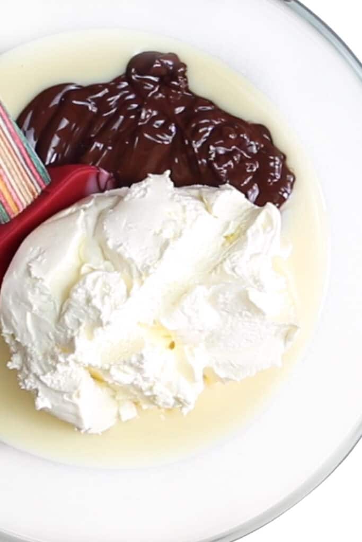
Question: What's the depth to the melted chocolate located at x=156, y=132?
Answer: Roughly 19.8 in

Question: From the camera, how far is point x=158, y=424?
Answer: Roughly 20.5 in

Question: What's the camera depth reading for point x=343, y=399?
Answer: Roughly 21.3 in

